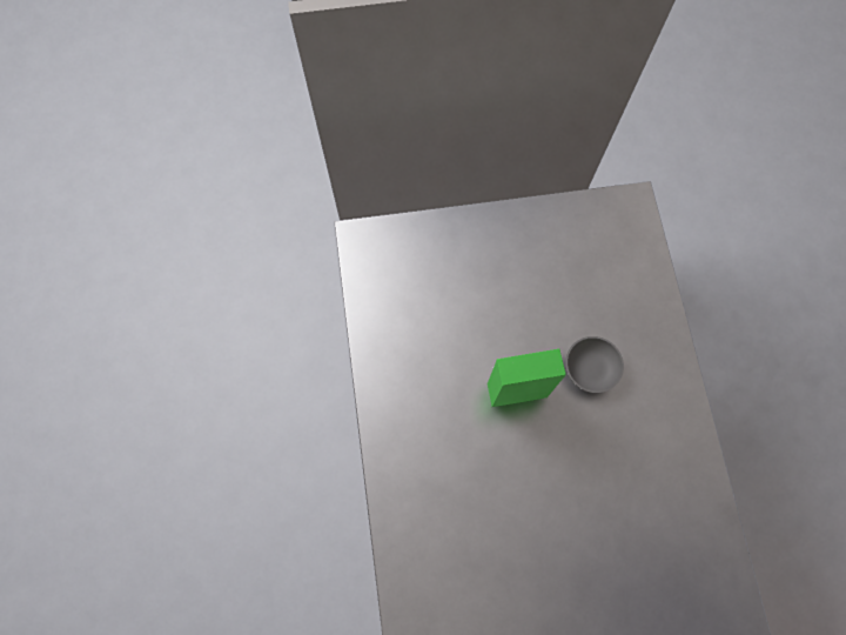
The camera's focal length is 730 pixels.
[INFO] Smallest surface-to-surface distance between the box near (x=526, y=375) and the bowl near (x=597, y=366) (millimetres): 33 mm
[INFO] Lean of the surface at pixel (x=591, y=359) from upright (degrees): 89°
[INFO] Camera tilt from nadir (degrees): 18°
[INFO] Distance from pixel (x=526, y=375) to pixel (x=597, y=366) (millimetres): 210 mm
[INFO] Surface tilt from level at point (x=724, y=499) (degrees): 0°
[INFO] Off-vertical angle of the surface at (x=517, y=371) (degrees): 90°
